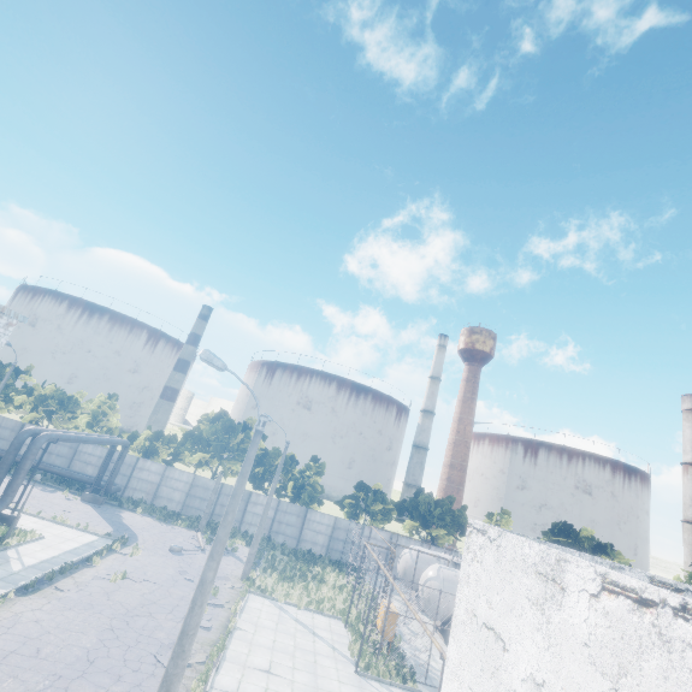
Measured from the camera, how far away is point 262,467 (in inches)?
1752

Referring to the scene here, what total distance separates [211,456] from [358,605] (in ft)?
73.4

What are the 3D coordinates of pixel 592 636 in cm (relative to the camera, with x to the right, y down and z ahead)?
(299, 352, 479)

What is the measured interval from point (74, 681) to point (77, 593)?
626cm

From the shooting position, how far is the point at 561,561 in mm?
5652

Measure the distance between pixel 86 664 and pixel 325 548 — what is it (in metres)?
27.1

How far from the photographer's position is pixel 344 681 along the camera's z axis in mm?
17043

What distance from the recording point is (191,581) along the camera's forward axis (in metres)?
22.6

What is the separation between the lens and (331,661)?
18.4m

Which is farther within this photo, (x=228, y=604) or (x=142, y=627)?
(x=228, y=604)

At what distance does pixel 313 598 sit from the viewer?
2526 centimetres

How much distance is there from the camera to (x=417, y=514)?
43.3 metres

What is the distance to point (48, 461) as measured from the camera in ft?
123

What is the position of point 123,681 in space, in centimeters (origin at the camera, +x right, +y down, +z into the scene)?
(-725, 1095, 1296)

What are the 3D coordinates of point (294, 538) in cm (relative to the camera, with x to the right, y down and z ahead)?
(-499, 1866, 3791)

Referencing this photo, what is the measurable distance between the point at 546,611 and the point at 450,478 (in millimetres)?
71897

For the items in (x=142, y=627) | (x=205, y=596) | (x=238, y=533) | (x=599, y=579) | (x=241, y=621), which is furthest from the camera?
(x=238, y=533)

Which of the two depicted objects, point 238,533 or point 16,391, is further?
point 16,391

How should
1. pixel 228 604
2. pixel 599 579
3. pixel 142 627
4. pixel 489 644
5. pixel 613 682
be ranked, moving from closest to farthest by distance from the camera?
pixel 613 682 < pixel 599 579 < pixel 489 644 < pixel 142 627 < pixel 228 604

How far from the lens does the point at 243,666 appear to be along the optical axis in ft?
52.2

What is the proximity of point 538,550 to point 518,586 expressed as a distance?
79 cm

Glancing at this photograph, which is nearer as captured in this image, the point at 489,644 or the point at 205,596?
the point at 489,644

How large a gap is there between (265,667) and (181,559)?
39.9 ft
